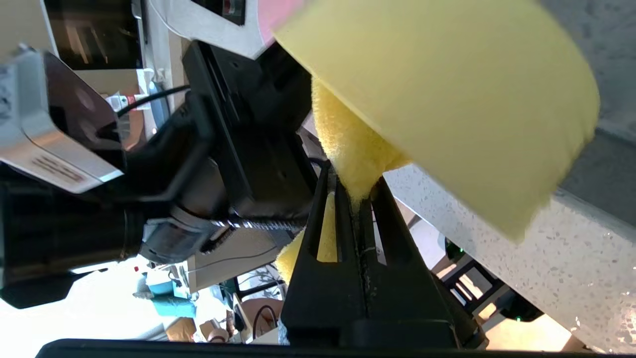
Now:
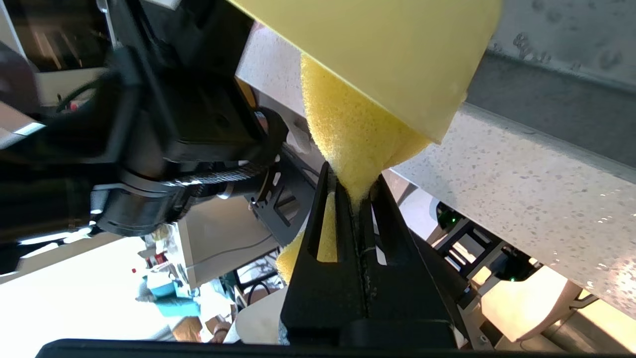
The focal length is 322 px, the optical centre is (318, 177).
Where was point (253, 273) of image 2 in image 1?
[253, 281]
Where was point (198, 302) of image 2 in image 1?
[195, 304]
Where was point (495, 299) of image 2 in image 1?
[500, 336]
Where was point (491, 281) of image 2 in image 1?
[496, 317]
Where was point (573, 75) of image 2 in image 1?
[603, 131]
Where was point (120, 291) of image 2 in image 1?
[119, 285]
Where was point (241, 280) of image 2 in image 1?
[241, 288]
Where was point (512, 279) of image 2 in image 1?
[517, 319]
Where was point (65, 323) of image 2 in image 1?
[61, 313]
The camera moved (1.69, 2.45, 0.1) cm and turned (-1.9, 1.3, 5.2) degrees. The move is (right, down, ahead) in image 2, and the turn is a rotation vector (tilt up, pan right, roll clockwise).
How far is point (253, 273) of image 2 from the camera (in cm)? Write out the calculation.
Match in image 1: (253, 281)
Lens distortion: small
Corrected for the turn = (253, 281) rotated by (1.9, -1.3, -5.2) degrees = (255, 276)
Parallax in y = 276 - 273 = 3 px, too small to triangulate
Depth by eye ≈ 231.9 cm
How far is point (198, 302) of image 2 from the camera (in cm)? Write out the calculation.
Match in image 1: (195, 304)
Lens distortion: small
Corrected for the turn = (195, 304) rotated by (1.9, -1.3, -5.2) degrees = (200, 304)
Parallax in x = 200 - 198 = 2 px, too small to triangulate
Depth by eye ≈ 389.6 cm
